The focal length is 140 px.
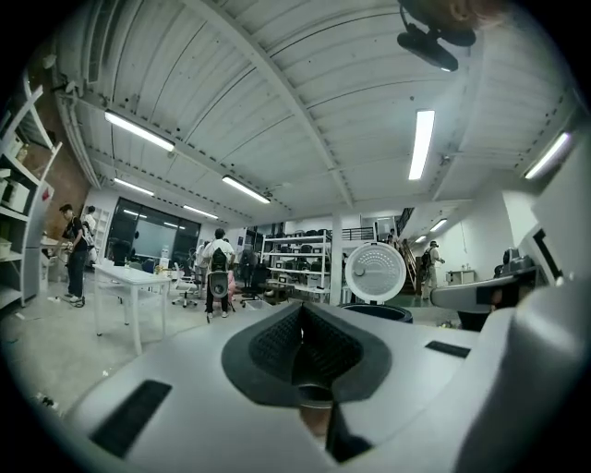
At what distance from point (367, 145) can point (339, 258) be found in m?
2.48

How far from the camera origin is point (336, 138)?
1.74m

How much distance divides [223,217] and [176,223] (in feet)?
6.42

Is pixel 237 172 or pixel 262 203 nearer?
pixel 237 172

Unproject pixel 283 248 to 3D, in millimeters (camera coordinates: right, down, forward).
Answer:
(-480, 410, 3963)

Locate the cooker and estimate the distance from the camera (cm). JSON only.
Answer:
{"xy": [375, 312], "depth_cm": 47.2}

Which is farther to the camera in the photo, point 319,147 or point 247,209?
point 247,209

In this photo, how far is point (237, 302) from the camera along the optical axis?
3.19 metres

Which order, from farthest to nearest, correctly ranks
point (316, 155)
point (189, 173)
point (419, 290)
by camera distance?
point (419, 290), point (189, 173), point (316, 155)

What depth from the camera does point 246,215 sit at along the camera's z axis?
503.6 centimetres

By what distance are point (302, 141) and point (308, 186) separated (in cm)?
121.6

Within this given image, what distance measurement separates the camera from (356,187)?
288.6 centimetres

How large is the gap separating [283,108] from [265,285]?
3401 millimetres

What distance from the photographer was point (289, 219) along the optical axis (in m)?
4.50

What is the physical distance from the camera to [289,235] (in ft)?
12.86

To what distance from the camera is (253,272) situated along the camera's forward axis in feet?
11.44

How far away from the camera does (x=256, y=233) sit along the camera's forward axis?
539.3 centimetres

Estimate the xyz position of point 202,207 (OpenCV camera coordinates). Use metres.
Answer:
(-3.167, -0.893, 3.978)
